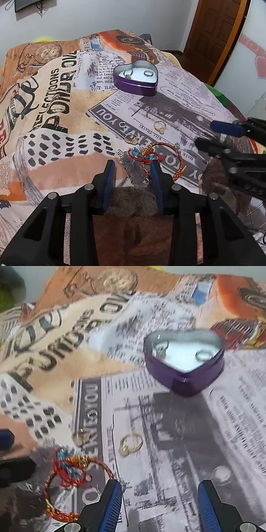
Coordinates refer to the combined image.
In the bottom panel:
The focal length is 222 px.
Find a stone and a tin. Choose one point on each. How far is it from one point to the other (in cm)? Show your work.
Stone: pixel (131, 444), depth ≈ 19.3 cm
Tin: pixel (185, 371), depth ≈ 21.7 cm
Difference across the image ≈ 8.9 cm
Depth difference = 21.7 - 19.3 = 2.4 cm
Total distance = √(difference across the image² + depth difference²) = √(8.9² + 2.4²) = 9.2 cm
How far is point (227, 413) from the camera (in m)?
0.217
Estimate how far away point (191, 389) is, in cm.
23.4
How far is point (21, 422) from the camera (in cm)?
18.6
